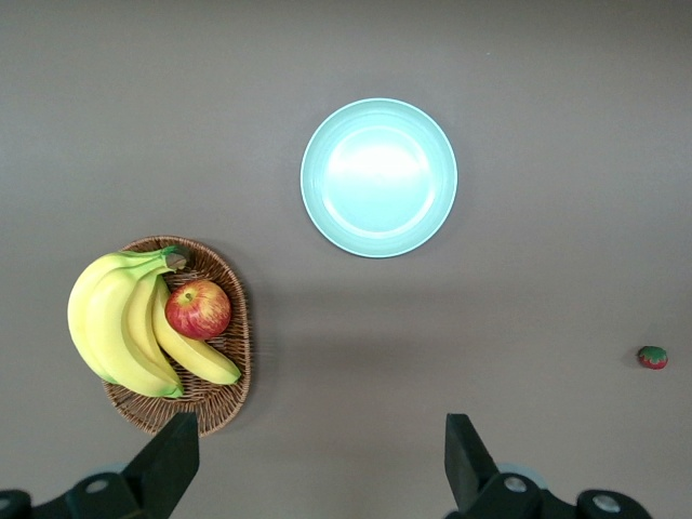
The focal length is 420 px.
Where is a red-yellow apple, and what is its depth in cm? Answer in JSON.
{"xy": [198, 307], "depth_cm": 50.3}
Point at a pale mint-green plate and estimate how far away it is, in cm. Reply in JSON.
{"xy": [378, 172], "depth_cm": 54.2}
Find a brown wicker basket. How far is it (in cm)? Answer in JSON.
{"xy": [217, 404], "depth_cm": 57.6}
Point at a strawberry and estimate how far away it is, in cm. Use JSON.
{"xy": [652, 356], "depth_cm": 55.9}
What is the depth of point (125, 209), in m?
0.561
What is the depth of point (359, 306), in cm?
57.5
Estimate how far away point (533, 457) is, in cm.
59.9
